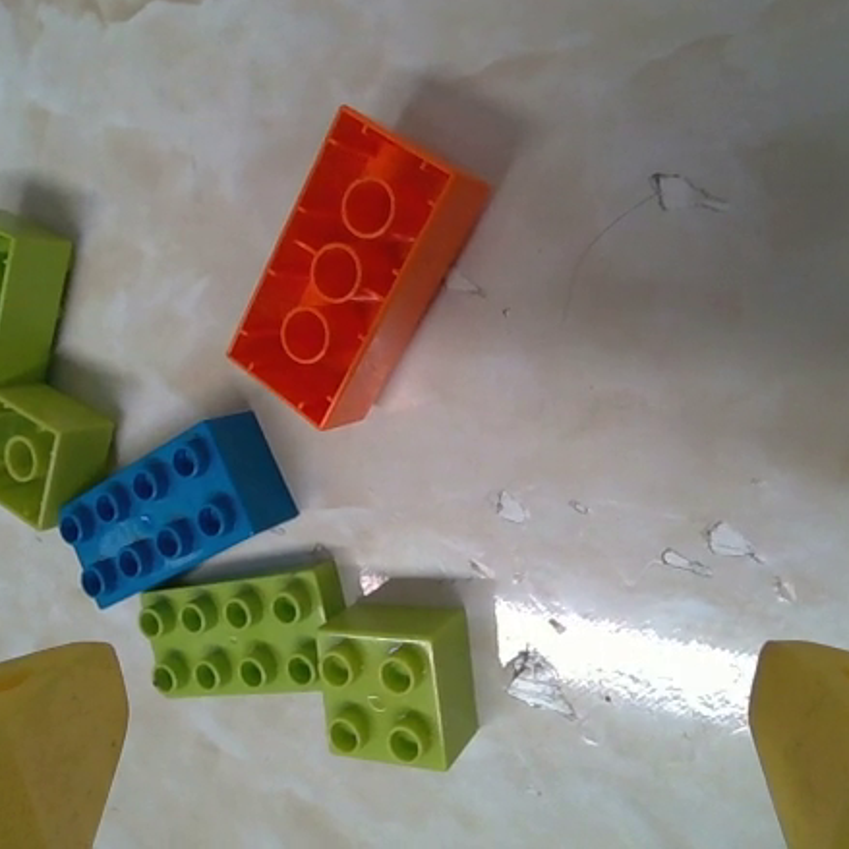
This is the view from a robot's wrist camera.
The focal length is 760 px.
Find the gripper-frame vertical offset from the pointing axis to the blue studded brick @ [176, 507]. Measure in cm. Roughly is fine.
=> Go 4 cm down.
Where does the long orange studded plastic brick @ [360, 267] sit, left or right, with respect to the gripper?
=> Should be left.
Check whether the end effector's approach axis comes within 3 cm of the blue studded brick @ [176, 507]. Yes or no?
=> no
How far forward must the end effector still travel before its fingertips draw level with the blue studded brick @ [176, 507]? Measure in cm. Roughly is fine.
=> The blue studded brick @ [176, 507]: 10 cm.
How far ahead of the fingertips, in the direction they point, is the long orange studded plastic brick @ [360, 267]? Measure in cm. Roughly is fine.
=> 9 cm more.
